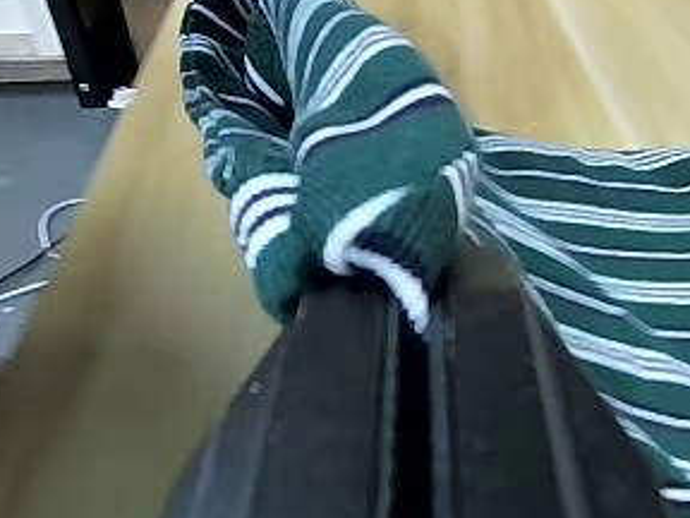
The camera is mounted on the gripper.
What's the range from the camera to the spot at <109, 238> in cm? about 28.5 cm
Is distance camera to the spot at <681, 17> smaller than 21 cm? no
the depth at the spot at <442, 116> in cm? about 9.7 cm
